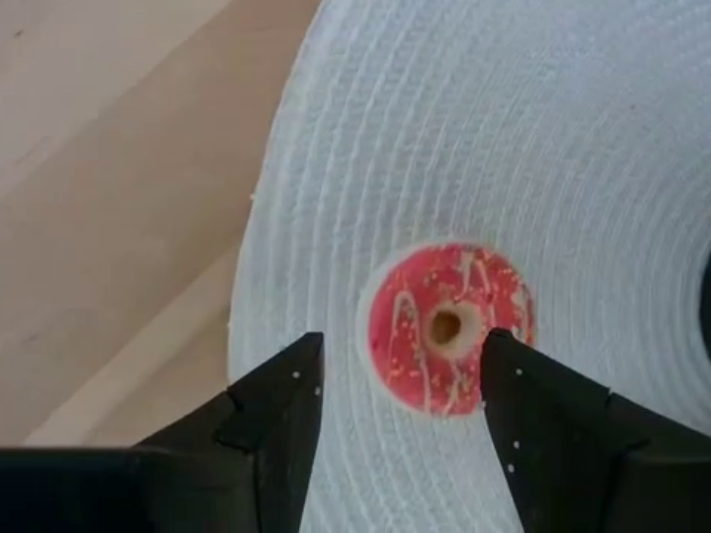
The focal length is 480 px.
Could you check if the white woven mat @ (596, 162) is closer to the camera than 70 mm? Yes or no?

no

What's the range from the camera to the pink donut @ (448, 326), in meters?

It's about 0.123 m away.

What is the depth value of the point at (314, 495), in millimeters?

133 mm, roughly.

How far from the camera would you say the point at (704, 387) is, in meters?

That's 0.152 m.

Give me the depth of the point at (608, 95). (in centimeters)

About 14.2 cm.

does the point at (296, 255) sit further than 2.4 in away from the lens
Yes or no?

yes

